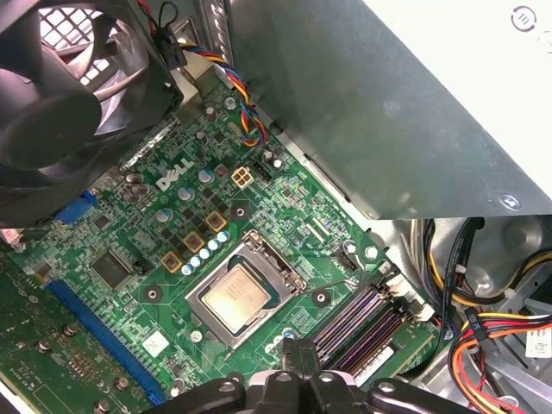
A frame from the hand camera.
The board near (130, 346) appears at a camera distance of 0.212 m.
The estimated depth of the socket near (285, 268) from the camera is 0.216 m.
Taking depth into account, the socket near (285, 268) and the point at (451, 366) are 0.112 m apart.
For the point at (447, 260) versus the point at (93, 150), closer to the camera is the point at (93, 150).
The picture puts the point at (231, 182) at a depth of 0.219 m.
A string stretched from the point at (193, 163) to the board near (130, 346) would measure 0.122 m.
